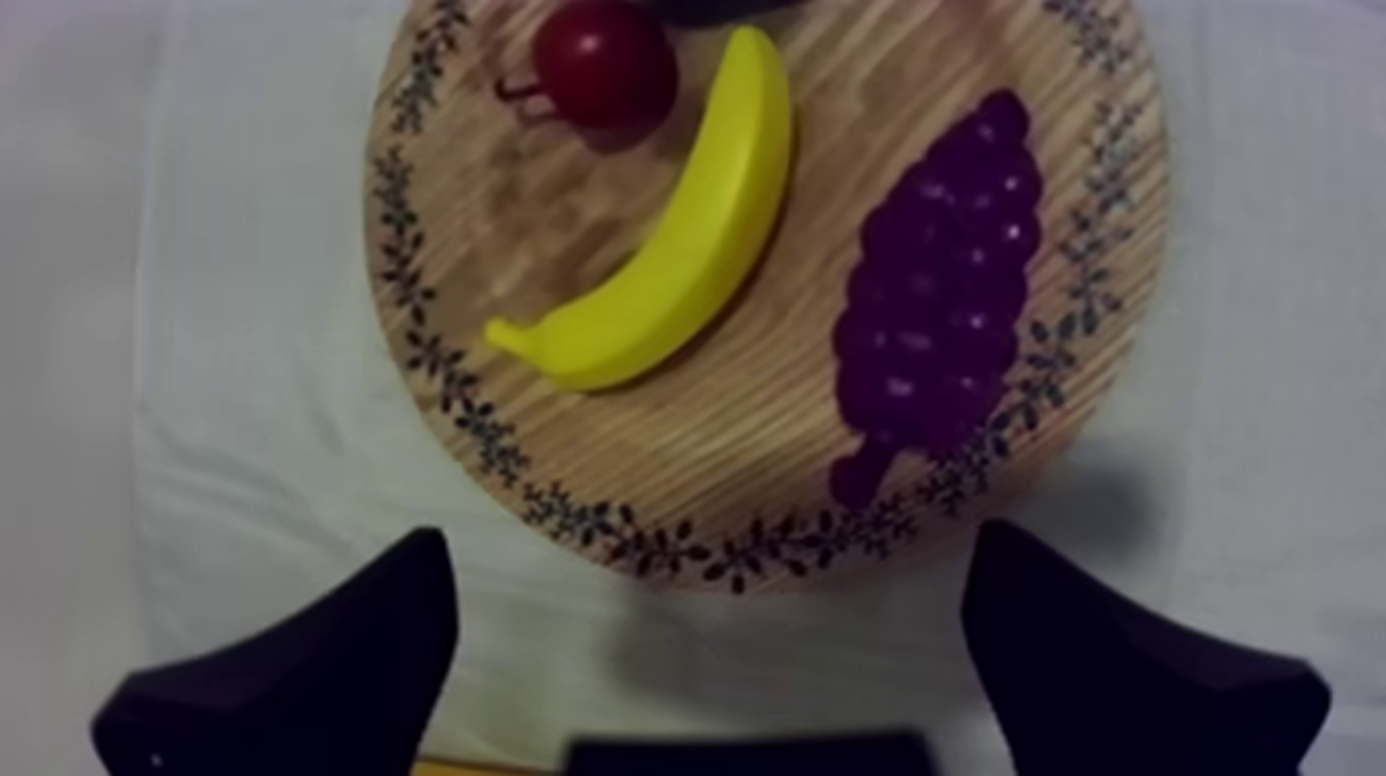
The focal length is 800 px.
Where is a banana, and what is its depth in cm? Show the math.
Position in the image: (617, 329)
Opposite edges: (550, 379), (789, 97)
Size in the image = √((789 − 550)² + (379 − 97)²) = 370 px
Real size ≈ 13.2 cm
Depth = focal length × real size / size in the image = 800 × 13.2 / 370 = 28.5 cm
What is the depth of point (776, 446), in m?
0.29
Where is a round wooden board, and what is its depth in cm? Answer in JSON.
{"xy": [661, 473], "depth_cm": 30.7}
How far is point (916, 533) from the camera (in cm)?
27.0
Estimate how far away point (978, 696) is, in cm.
27.8
